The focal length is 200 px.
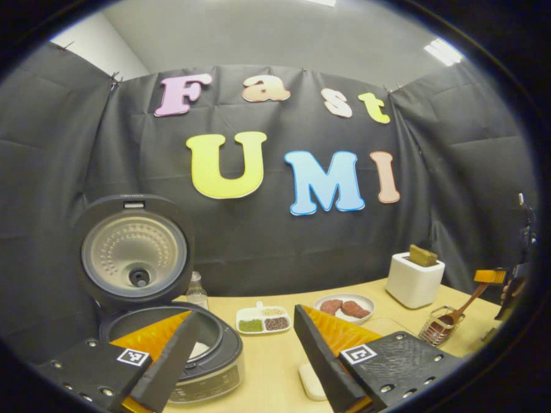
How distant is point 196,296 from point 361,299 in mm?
611

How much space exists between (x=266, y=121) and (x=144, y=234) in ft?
2.800

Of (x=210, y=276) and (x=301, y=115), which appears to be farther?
(x=301, y=115)

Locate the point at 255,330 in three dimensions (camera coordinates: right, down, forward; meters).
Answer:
(-0.045, 0.433, 0.494)

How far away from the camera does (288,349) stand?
16.01 inches

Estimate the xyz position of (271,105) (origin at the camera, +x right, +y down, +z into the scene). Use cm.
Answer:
(0.0, -62.1, 94.0)

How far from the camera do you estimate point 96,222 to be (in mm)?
234

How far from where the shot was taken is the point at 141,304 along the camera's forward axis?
0.313 meters

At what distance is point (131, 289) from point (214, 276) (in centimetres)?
51.7

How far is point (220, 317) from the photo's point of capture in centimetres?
58.9

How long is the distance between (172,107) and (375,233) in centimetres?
136.6

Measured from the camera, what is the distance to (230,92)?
0.927m

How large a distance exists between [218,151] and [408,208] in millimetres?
1147

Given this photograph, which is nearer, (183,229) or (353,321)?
(183,229)

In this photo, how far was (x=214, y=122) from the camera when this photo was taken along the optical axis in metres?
0.897

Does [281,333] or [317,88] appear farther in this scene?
[317,88]

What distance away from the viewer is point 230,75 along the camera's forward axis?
3.083 feet

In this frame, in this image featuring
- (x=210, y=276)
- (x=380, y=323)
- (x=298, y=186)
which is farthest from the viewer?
(x=298, y=186)

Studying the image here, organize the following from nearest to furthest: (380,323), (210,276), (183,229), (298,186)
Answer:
(183,229) < (380,323) < (210,276) < (298,186)

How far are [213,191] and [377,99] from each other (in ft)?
4.227

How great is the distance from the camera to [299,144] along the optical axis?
94.9cm

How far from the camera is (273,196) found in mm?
906

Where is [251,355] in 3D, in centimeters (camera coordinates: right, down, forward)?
(-4.1, 44.3, 37.6)
